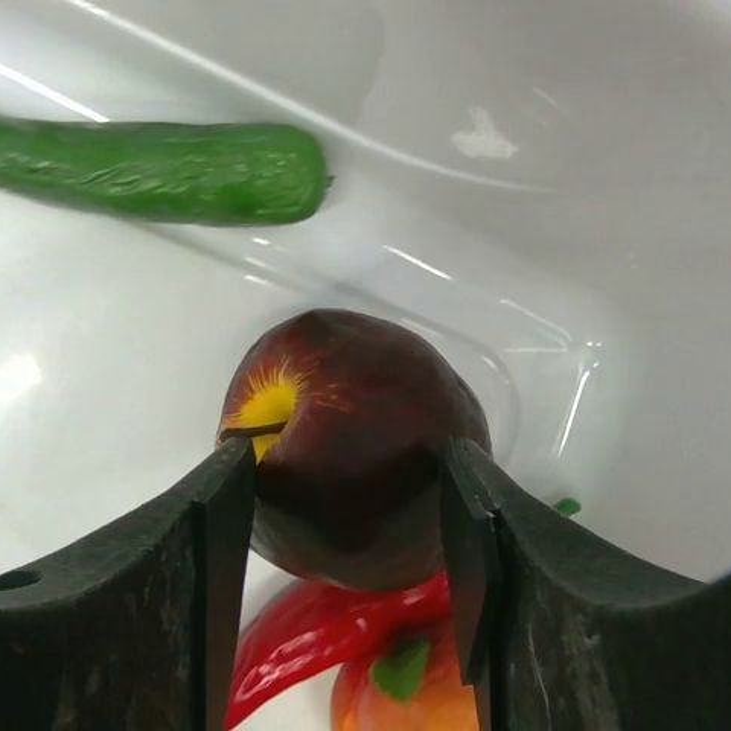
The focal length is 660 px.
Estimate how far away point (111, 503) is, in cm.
20.8
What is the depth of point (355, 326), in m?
0.161
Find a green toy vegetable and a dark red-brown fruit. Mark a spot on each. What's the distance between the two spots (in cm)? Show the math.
Green toy vegetable: at (157, 171), depth ≈ 17.1 cm
Dark red-brown fruit: at (344, 379), depth ≈ 14.5 cm
Offset in the image plane ≈ 7.3 cm
Depth offset = 17.1 − 14.5 = 2.6 cm
Straight-line distance = √(offset in the image plane² + depth offset²) = √(7.3² + 2.6²) = 7.7 cm
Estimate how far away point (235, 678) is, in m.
0.205
